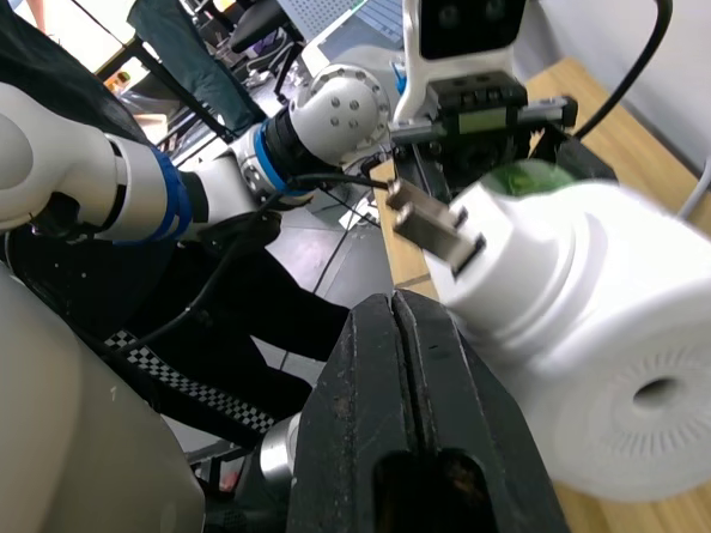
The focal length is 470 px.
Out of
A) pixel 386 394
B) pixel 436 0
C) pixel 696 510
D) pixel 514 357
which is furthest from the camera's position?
pixel 696 510

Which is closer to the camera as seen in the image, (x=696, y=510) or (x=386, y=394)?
(x=386, y=394)

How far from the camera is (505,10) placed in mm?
165

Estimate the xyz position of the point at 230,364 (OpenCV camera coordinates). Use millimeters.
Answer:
(-226, 177, 846)

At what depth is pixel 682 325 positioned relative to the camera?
0.246 feet

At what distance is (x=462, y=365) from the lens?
6.9 cm

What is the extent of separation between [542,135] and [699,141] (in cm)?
31.4

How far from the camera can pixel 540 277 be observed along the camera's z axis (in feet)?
0.275

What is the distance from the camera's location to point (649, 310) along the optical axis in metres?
0.075

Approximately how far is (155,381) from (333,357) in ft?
2.590

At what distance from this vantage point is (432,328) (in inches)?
2.96

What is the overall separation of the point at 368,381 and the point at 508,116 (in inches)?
5.65

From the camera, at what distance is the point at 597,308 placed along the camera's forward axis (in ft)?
0.260

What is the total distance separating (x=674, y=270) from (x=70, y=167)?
28.6 centimetres

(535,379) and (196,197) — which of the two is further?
(196,197)

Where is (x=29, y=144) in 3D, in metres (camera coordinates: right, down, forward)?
(-0.169, -0.063, 0.236)

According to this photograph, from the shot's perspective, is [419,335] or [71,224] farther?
[71,224]

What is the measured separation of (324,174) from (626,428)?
0.276 m

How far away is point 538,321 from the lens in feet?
0.277

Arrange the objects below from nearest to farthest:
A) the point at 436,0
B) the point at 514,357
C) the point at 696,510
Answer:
the point at 514,357, the point at 436,0, the point at 696,510

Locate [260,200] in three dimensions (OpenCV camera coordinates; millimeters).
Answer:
(-74, -51, 363)

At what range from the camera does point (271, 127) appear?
332 mm

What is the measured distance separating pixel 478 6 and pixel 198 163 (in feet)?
0.852
